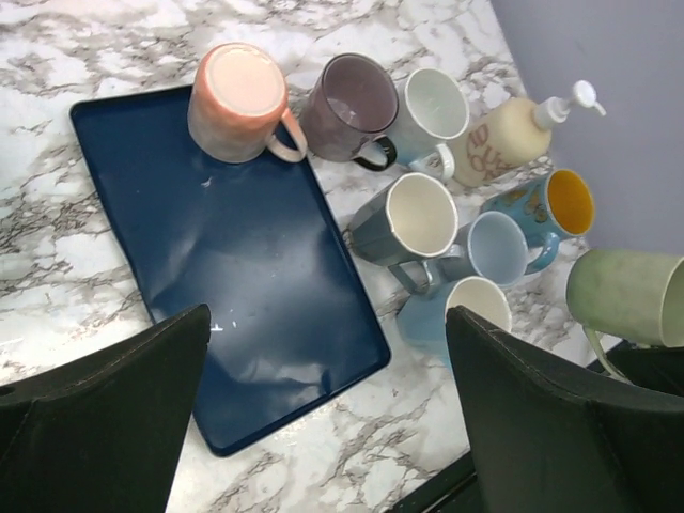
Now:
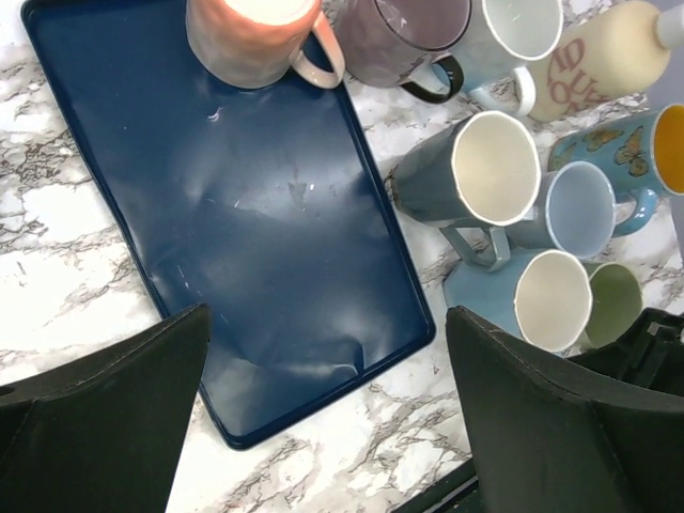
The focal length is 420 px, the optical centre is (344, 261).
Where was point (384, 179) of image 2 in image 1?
[342, 231]
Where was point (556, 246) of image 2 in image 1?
[478, 275]
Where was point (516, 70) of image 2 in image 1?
[438, 146]
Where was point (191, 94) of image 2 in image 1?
[190, 167]
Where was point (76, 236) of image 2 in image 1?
[94, 273]
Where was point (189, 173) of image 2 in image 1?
[186, 226]
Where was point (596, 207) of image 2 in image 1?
[513, 248]
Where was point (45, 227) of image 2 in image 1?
[70, 266]
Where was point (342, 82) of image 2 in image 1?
[306, 157]
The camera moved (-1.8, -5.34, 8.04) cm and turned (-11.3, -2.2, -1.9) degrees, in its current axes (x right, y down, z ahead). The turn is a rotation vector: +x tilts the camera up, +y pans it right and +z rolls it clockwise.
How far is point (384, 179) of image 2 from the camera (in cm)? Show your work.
Match in image 1: (342, 231)
Lens distortion: small
Without the rotation = (342, 231) rotated by (11.3, 2.2, 1.9) degrees = (361, 146)
Shift in y = 146 − 179 = -33 px
Pixels from centre = 146 − 261 = -115 px
Depth = (focal length × move down − pixels from centre × move ahead) ÷ shift = (420 × (-5.34) − (-115) × 8.04) ÷ (-33) = (-2242.8 − (-924.6)) ÷ (-33) = -1318.2 ÷ (-33) = 39.9 cm
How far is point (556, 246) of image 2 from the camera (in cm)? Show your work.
Match in image 1: (478, 275)
Lens distortion: small
Without the rotation = (478, 275) rotated by (11.3, 2.2, 1.9) degrees = (499, 196)
Shift in x = 499 − 556 = -57 px
Pixels from centre = 499 − 344 = 155 px
Depth = (focal length × move right − pixels from centre × move ahead) ÷ shift = (420 × (-1.8) − 155 × 8.04) ÷ (-57) = (-756 − 1246.2) ÷ (-57) = -2002.2 ÷ (-57) = 35.1 cm
